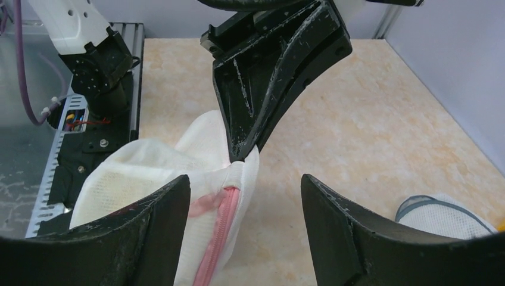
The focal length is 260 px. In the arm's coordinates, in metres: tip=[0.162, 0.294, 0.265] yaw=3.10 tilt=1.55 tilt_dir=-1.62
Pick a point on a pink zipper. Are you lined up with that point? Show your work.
Pink zipper: at (230, 198)
Spot straight below the gripper: (241, 196)
Error right in the picture ≈ -0.006 m
Error up in the picture ≈ -0.001 m
Picture right, in the arm's axes = (cos(yaw), sin(yaw)) = (cos(3.10), sin(3.10)) = (-0.999, 0.042)
Picture up, in the arm's axes = (-sin(yaw), cos(yaw)) = (-0.042, -0.999)
Move = error right · picture right + error up · picture up = -0.006 · (-0.999, 0.042) + (-0.001) · (-0.042, -0.999) = (0.006, 0.001) m
Goal = tip + move = (0.162, 0.294) + (0.006, 0.001) = (0.168, 0.295) m
Distance to move = √(0.006² + 0.001²) = 0.006 m
Lined up (within 0.02 m)? 0.006 < 0.02, so yes
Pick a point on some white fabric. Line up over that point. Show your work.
White fabric: at (127, 181)
Spot straight below the gripper: (241, 196)
Error right in the picture ≈ -0.087 m
Error up in the picture ≈ 0.029 m
Picture right, in the arm's axes = (cos(yaw), sin(yaw)) = (cos(3.10), sin(3.10)) = (-0.999, 0.042)
Picture up, in the arm's axes = (-sin(yaw), cos(yaw)) = (-0.042, -0.999)
Move = error right · picture right + error up · picture up = -0.087 · (-0.999, 0.042) + 0.029 · (-0.042, -0.999) = (0.086, -0.033) m
Goal = tip + move = (0.162, 0.294) + (0.086, -0.033) = (0.248, 0.261) m
Distance to move = √(0.086² + (-0.033)²) = 0.092 m
Lined up before moving (within 0.02 m)? 0.092 ≥ 0.02, so no
